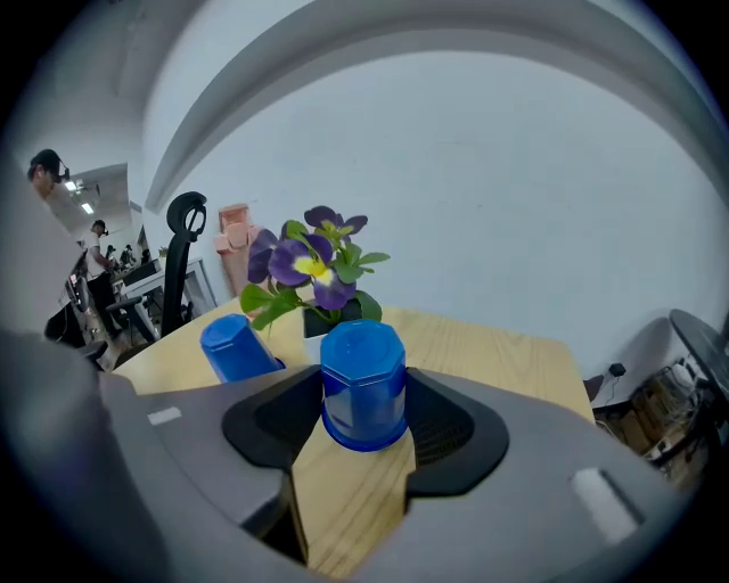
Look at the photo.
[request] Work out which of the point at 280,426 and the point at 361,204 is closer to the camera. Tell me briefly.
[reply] The point at 280,426, by the look of it.
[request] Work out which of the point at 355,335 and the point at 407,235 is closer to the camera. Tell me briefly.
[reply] The point at 355,335, by the look of it.
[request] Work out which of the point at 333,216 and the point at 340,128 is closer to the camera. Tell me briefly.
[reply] The point at 333,216, by the look of it.
